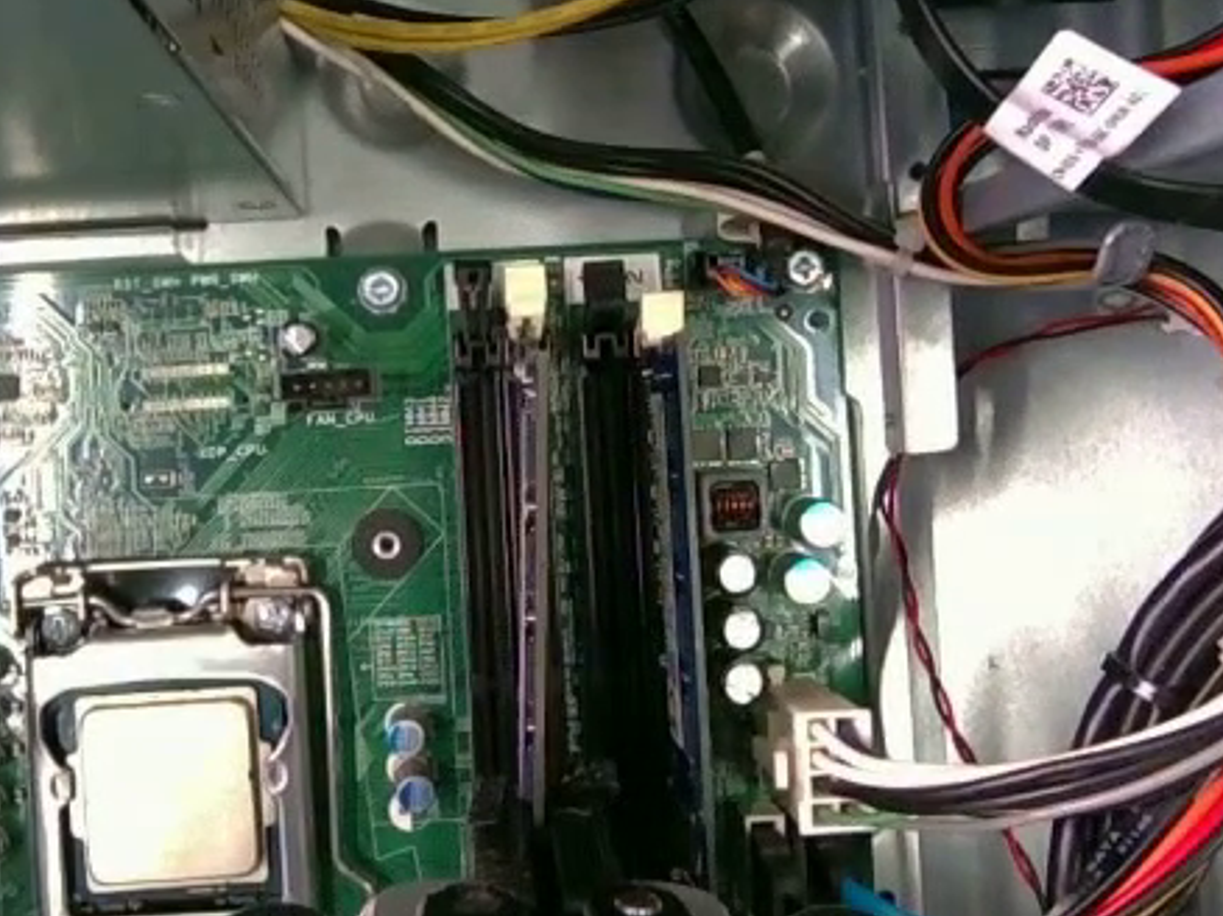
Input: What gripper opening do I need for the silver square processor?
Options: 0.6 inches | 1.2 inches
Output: 1.2 inches
